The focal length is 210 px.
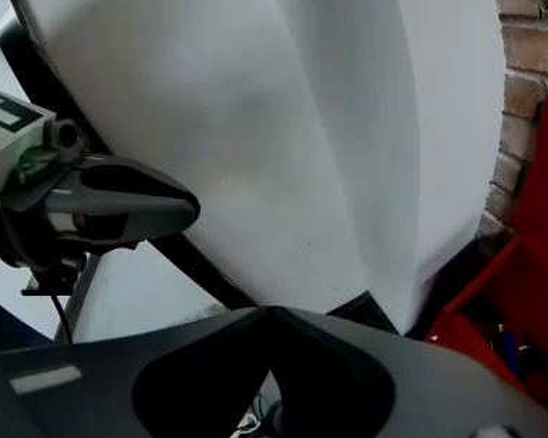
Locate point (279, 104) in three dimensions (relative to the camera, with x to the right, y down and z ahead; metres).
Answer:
(0.009, -0.174, 0.300)

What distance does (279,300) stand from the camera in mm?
588

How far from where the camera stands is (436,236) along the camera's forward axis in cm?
27.8

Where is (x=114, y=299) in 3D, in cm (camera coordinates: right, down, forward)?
(-136.4, 71.3, 156.2)

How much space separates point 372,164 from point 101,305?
234.8 centimetres

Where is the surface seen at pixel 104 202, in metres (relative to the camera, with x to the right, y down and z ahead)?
(-0.107, -0.009, 0.116)

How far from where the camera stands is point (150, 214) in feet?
0.438

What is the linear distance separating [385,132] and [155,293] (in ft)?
5.349

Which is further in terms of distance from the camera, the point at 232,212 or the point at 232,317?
the point at 232,212

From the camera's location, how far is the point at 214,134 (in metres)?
0.301

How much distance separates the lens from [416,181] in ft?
0.669

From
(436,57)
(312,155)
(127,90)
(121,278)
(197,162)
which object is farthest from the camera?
(121,278)

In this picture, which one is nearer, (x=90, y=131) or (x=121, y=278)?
(x=90, y=131)

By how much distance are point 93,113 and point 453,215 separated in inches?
21.29

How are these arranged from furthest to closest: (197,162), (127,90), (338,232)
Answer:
(338,232) > (197,162) > (127,90)

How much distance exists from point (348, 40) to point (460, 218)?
30.3 cm

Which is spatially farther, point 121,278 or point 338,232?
point 121,278

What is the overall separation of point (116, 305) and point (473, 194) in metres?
2.190

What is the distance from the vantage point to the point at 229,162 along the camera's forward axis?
33.3cm

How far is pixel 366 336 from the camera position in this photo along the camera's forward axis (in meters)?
0.074

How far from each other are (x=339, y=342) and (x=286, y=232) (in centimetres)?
37.9

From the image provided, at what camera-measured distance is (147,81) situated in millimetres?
232

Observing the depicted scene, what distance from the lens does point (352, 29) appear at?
0.148 m
